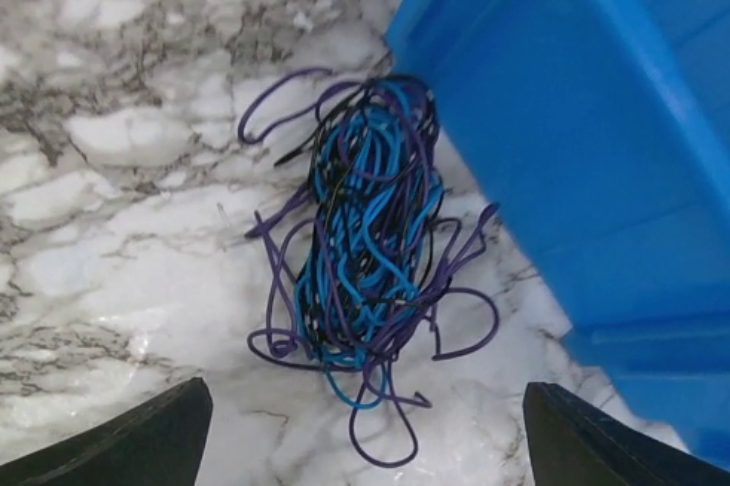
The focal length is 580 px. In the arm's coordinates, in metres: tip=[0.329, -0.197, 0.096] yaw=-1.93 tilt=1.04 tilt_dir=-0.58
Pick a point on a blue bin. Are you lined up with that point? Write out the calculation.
Blue bin: at (656, 116)
Going straight down, the gripper lands at: (308, 399)
Gap right in the picture ~ 0.071 m
Gap up in the picture ~ 0.074 m
Picture right, in the arm's axes = (cos(yaw), sin(yaw)) = (cos(-1.93), sin(-1.93)) = (-0.352, -0.936)
Picture up, in the arm's axes = (-sin(yaw), cos(yaw)) = (0.936, -0.352)
Move = gap right * picture right + gap up * picture up = 0.071 * (-0.352, -0.936) + 0.074 * (0.936, -0.352) = (0.044, -0.093) m
New position = tip + move = (0.329, -0.197) + (0.044, -0.093) = (0.373, -0.290) m
Distance to move = sqrt(0.044**2 + (-0.093)**2) = 0.103 m
Lined up (within 0.02 m)? 0.103 >= 0.02, so no
